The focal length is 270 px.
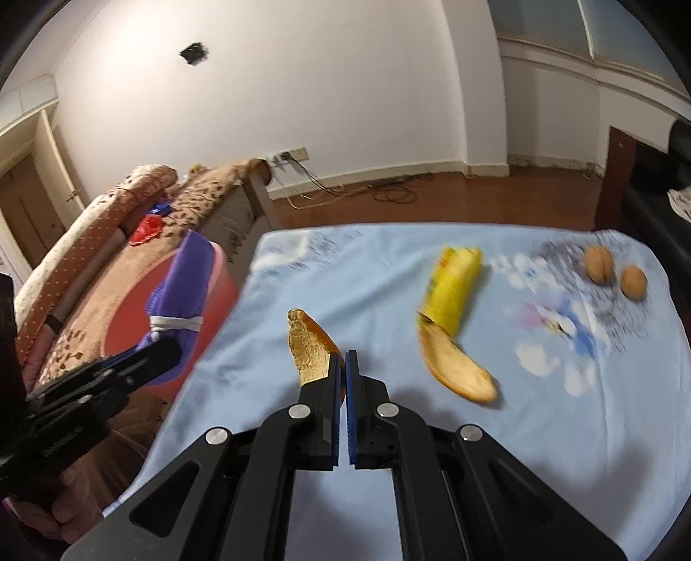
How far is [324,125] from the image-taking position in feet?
4.59

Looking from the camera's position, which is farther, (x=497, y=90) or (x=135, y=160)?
(x=135, y=160)

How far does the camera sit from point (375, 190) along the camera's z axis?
1.51m

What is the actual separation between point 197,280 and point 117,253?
0.64 metres

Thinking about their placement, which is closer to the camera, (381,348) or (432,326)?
(432,326)

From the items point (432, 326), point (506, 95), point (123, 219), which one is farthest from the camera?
point (506, 95)

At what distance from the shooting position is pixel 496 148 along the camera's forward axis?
1.24 meters

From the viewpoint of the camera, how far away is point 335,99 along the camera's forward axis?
4.173 ft

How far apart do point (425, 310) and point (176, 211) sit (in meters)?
0.70

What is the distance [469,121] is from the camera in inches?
45.74

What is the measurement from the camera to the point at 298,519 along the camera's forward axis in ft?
0.40

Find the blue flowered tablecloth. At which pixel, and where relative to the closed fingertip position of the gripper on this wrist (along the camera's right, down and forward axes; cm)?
(536, 424), offset (12.8, 5.2, -0.2)

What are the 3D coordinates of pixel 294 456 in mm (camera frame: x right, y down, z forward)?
(-14, 47, 65)

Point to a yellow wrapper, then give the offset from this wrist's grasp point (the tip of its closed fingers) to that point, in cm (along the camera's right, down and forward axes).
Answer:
(454, 281), offset (8.8, -4.6, 7.3)

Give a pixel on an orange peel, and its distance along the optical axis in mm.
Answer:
(309, 345), 134 mm

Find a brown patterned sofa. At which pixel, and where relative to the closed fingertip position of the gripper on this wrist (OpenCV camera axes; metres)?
[130,242], offset (-0.573, -0.172, 0.404)

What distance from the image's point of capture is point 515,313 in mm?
190

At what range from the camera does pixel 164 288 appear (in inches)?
5.14

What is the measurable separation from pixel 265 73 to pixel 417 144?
104.8 cm

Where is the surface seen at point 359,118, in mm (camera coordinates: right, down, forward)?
(92, -1046, 1347)

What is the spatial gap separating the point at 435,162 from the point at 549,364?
1658mm
